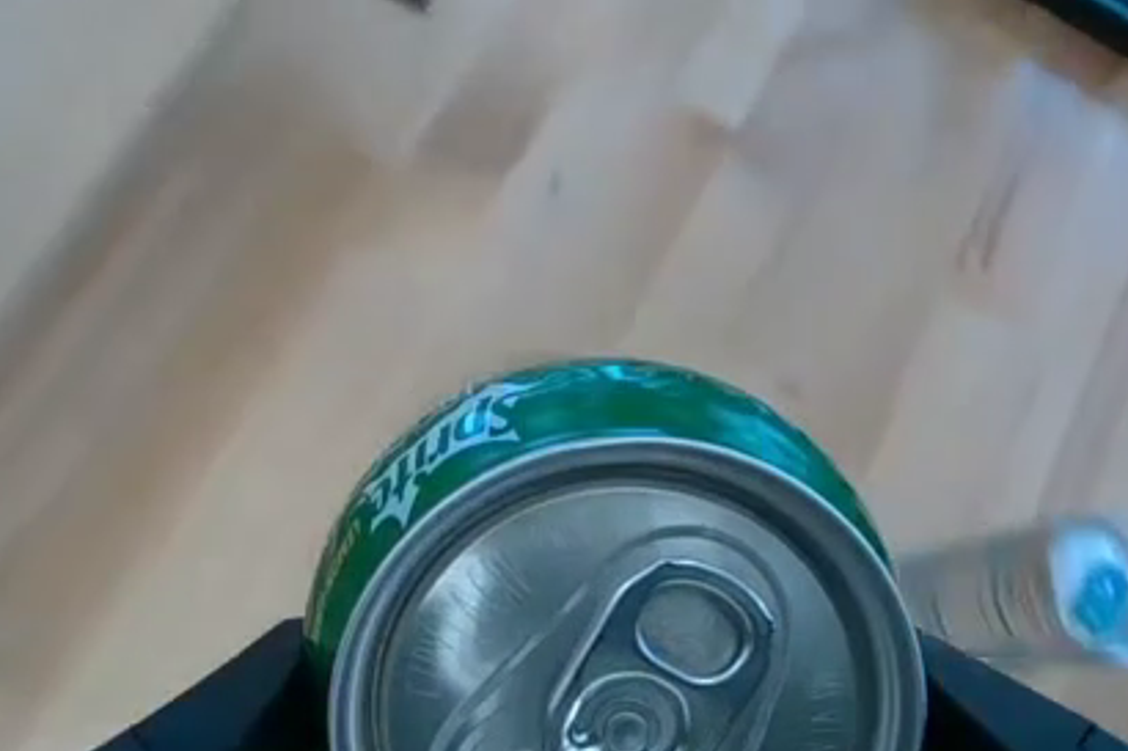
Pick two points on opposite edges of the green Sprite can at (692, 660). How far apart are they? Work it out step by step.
Real span ≈ 5.4 cm
Endpoints: (329, 728), (905, 621)
Apparent span = √((905 − 329)² + (728 − 621)²) = 586 px
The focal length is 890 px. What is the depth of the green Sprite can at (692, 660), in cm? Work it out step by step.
Distance = focal length × real span / apparent span = 890 × 5.4 / 586 = 8.2 cm
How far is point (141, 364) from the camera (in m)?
0.42
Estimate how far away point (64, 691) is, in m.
0.38
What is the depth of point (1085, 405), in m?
0.48
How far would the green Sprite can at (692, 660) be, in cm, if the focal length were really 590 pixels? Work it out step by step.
Distance = focal length × real span / apparent span = 590 × 5.4 / 586 = 5.4 cm
